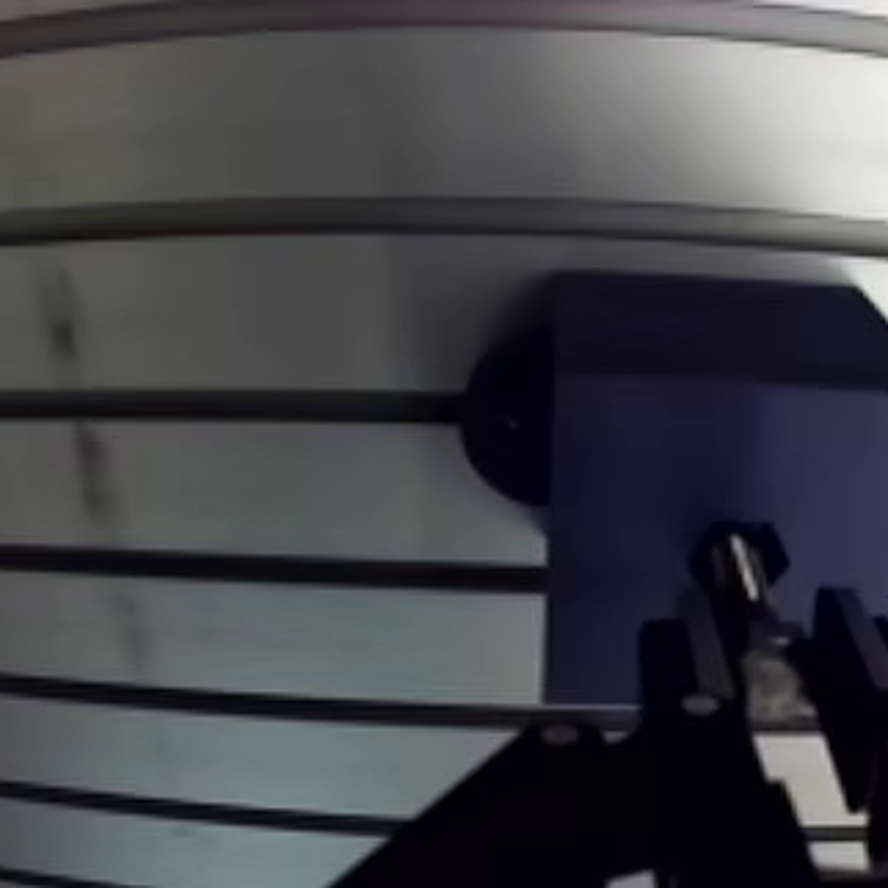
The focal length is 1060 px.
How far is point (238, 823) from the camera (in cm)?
34.0
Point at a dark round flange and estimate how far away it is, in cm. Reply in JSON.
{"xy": [506, 417], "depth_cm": 25.1}
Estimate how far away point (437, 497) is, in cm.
27.8
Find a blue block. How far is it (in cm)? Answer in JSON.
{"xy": [732, 456], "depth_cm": 19.4}
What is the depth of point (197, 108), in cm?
22.5
